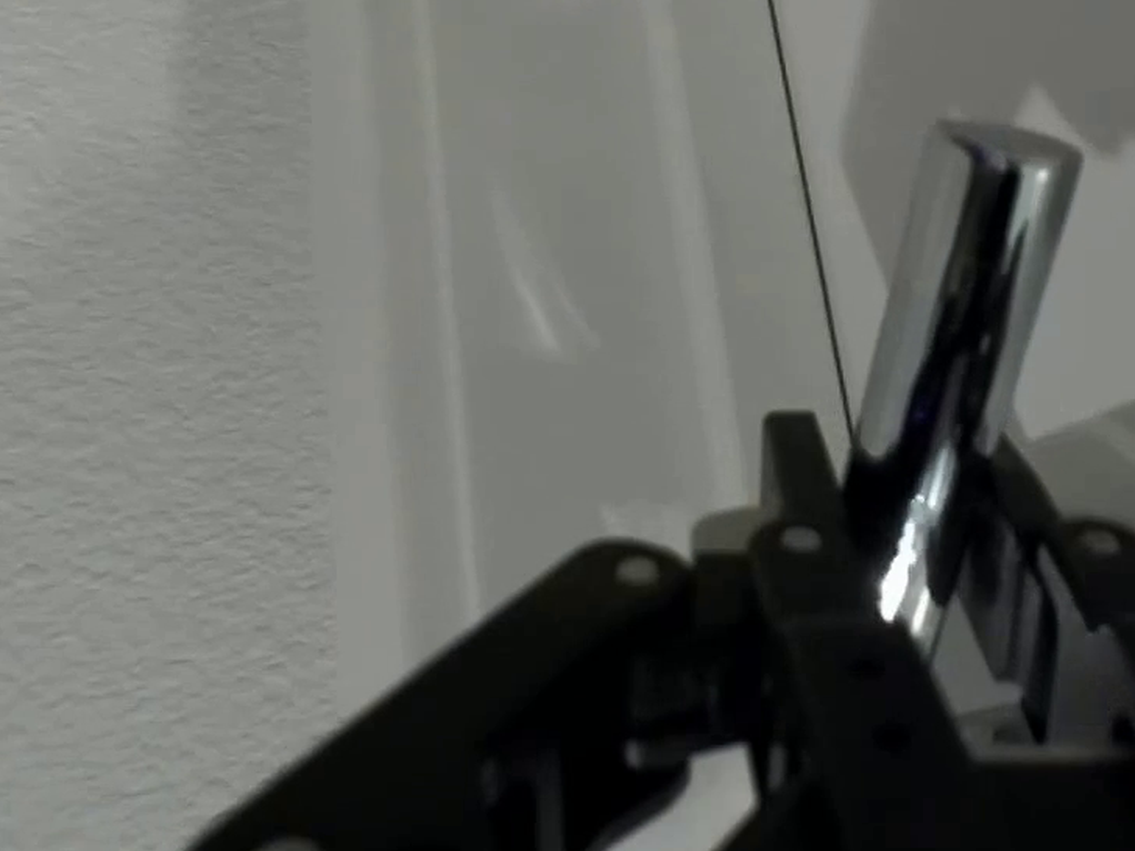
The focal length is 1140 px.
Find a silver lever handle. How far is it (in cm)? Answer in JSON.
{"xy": [997, 172], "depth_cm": 13.1}
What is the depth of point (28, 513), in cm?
32.5
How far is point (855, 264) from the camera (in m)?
0.284
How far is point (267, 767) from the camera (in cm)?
32.0
